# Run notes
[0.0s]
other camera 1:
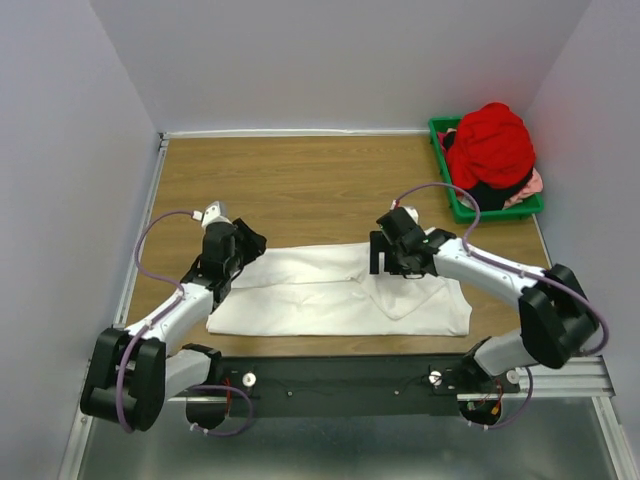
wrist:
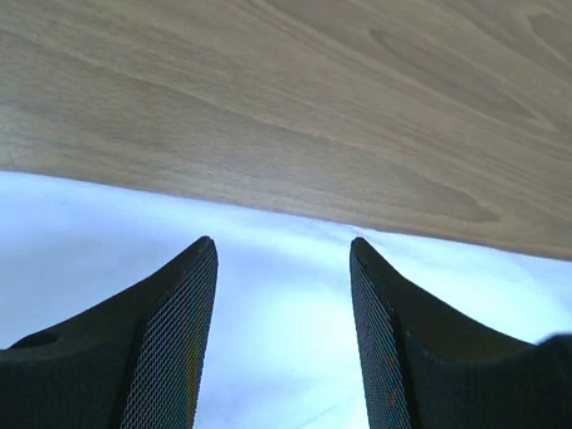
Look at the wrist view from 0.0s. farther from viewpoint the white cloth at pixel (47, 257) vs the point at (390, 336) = The white cloth at pixel (47, 257).
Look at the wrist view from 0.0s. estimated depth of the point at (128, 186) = 200 millimeters.
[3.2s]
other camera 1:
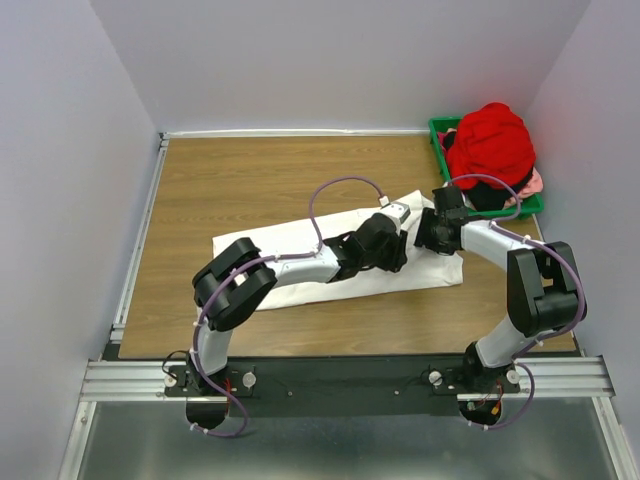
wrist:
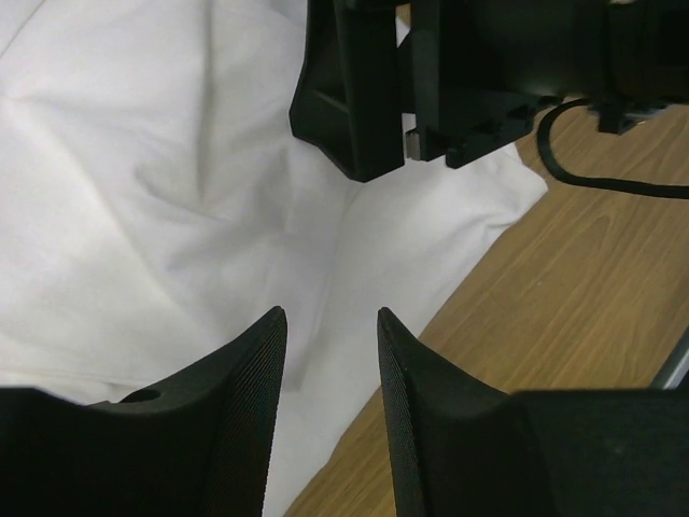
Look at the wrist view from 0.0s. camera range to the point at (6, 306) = 178 millimeters.
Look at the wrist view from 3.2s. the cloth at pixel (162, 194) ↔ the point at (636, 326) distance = 322 millimeters.
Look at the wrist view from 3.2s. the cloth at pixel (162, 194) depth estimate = 181 millimeters.
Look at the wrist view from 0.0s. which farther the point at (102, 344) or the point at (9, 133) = The point at (9, 133).
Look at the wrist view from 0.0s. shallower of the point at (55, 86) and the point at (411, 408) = The point at (411, 408).
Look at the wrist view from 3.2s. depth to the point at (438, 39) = 110 millimeters.
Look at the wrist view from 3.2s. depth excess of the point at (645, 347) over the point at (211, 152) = 104 millimeters.
